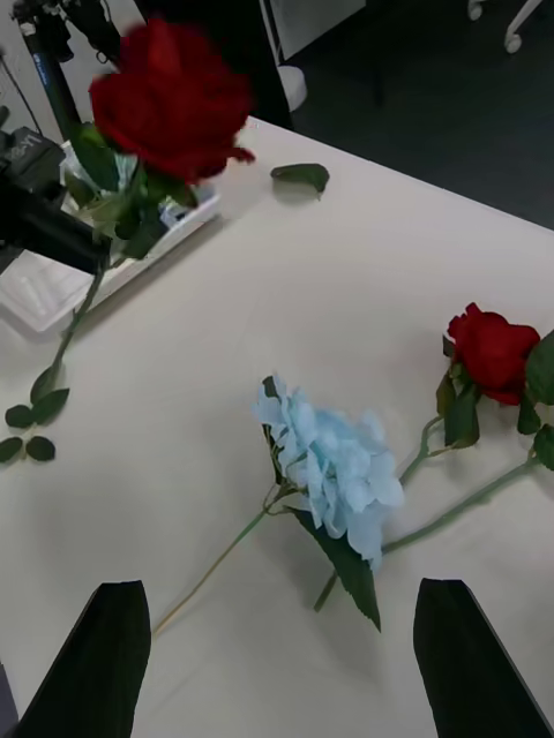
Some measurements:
> How far away from the viewer does the spot at pixel <528, 548> sit? I need it in mm.
354
> What is the depth separation between the spot at pixel <244, 278> and the spot at pixel <409, 35>, the farther of the two? I need it in mm.
1617
> The spot at pixel <32, 19>: how much farther than the spot at pixel <332, 475>? I need it in mm.
621
> Is the spot at pixel <54, 499> set back farther from the camera than the spot at pixel <494, 467>? Write 1 for yes and 0 for no.
1
> Find the real distance, not the image one, between the spot at pixel <494, 467> and the spot at pixel <244, 278>. I need it in mm.
378
